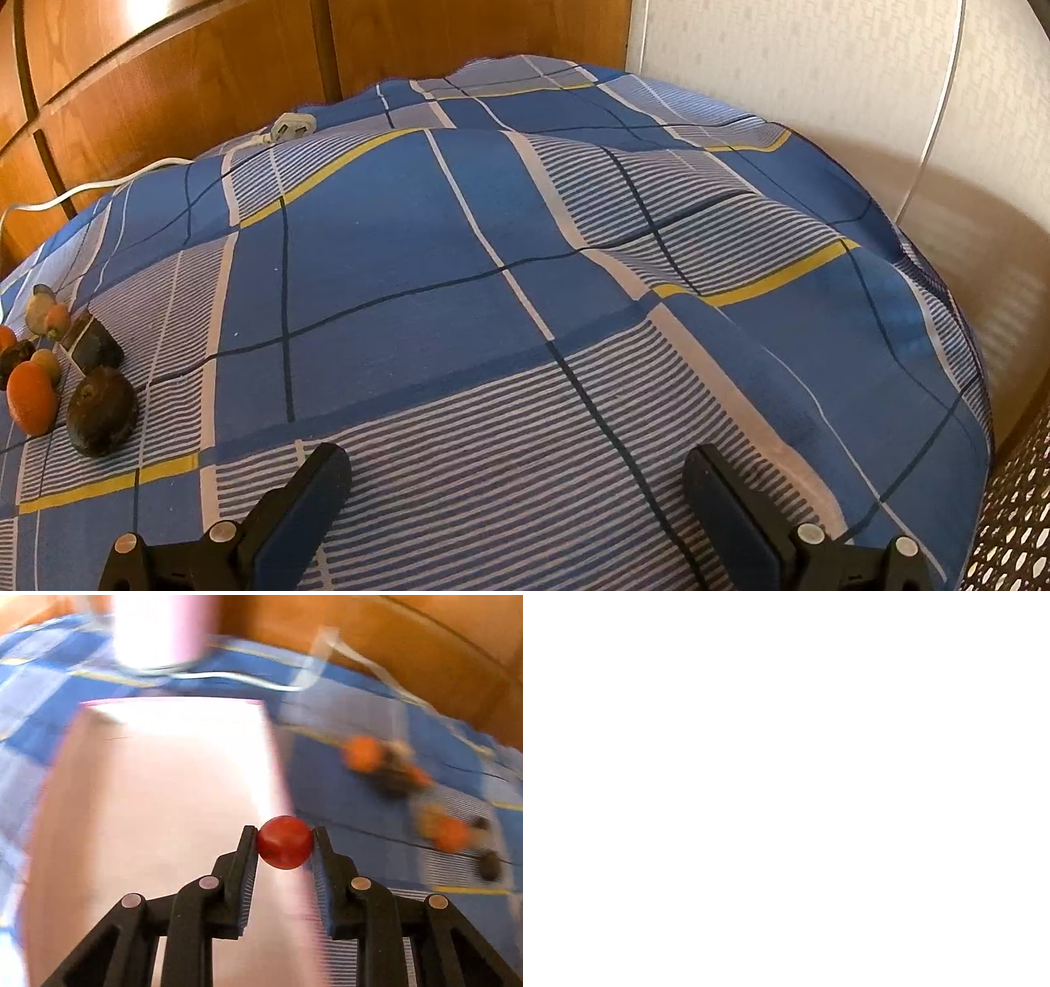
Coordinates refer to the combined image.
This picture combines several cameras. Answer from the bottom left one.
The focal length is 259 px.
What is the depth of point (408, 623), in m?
0.373
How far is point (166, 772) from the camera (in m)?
0.209
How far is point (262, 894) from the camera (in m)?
0.163
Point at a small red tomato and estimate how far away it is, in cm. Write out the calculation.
Location: (286, 842)
Opposite edges: (284, 815), (284, 870)
Size in the image = 870 - 815 = 55 px
Actual size ≈ 2.5 cm
Depth = focal length · actual size / size in the image = 259 · 2.5 / 55 = 11.8 cm
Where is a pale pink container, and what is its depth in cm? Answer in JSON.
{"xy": [150, 807], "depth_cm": 18.4}
